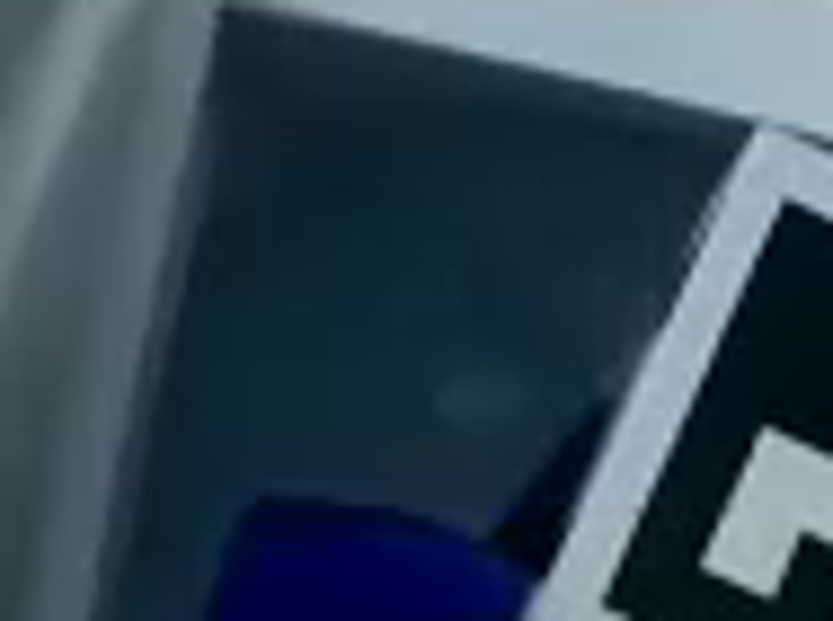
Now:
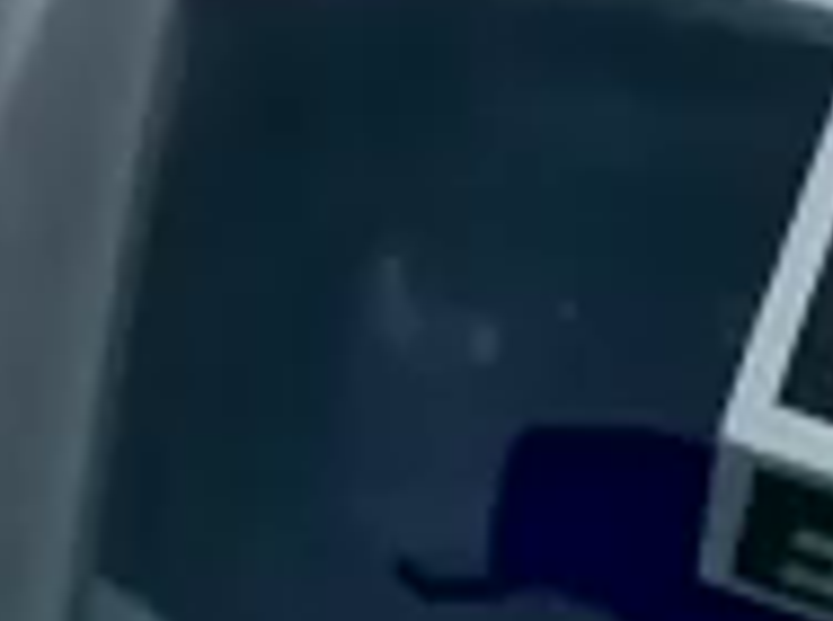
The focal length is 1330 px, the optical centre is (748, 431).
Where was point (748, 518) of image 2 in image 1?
moved
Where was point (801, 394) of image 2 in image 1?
moved
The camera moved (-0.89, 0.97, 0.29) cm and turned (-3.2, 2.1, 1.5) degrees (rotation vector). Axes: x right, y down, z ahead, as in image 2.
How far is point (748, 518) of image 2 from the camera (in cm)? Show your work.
Match in image 1: it moved, so can't triangulate
Depth by eye ≈ 21.1 cm
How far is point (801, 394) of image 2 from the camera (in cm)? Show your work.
Match in image 1: it moved, so can't triangulate
Depth by eye ≈ 18.9 cm
